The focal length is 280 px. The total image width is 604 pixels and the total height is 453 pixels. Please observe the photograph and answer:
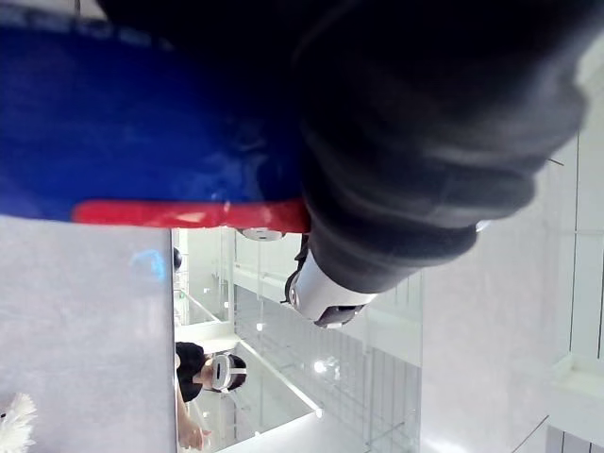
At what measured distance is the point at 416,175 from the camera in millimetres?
75

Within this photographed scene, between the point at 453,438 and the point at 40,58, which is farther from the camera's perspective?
the point at 453,438

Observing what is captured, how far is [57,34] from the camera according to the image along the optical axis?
0.310 feet

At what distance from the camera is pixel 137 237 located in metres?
0.365

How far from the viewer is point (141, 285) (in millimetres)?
370

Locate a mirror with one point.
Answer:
(282, 378)

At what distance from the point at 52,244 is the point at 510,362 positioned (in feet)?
5.215

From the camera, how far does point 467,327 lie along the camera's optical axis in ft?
3.478

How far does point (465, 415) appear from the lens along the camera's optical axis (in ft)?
3.523

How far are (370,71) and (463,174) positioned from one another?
3.7 centimetres

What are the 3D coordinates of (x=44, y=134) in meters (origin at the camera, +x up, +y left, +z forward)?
(0.035, 0.090, 0.097)

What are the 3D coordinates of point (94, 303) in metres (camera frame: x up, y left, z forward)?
(-0.078, 0.256, 0.342)

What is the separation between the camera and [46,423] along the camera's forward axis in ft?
1.043

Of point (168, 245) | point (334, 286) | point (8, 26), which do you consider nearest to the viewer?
point (8, 26)

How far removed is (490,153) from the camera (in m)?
0.069

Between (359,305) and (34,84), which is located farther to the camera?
(359,305)

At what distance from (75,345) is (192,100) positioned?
0.362 metres

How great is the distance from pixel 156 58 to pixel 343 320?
241mm
